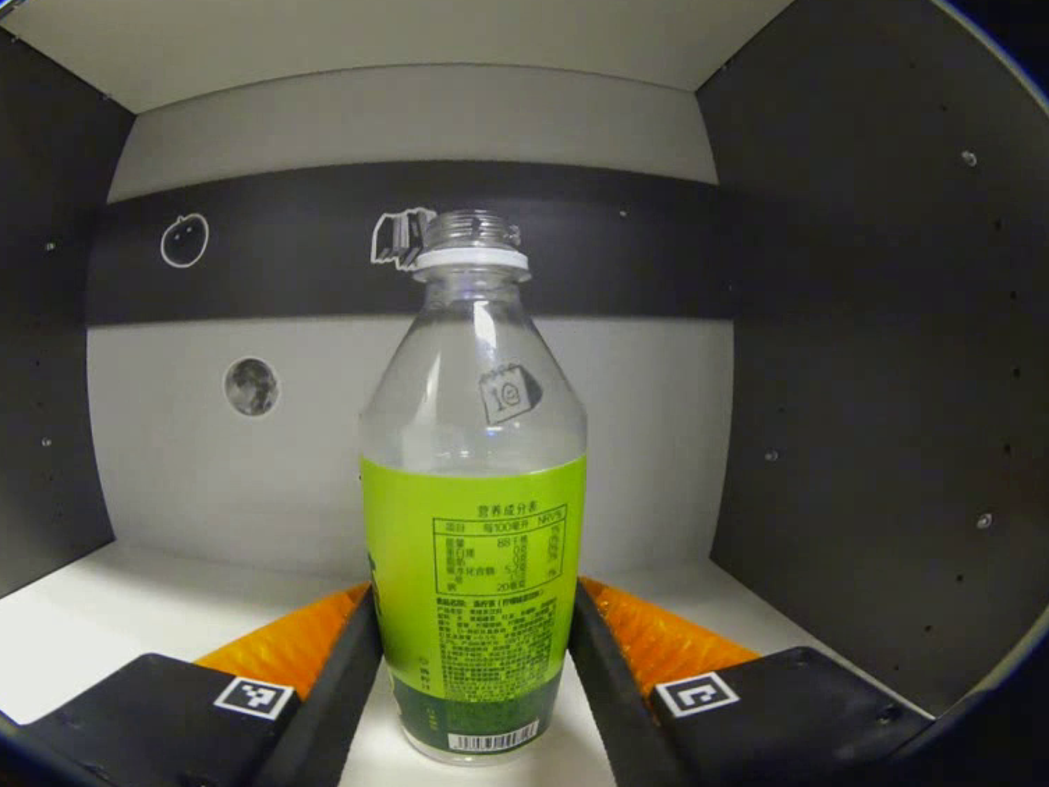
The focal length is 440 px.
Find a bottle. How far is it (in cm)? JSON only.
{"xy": [471, 422], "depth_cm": 10.3}
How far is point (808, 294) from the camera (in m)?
0.197
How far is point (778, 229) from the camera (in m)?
0.216
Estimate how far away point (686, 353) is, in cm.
28.4
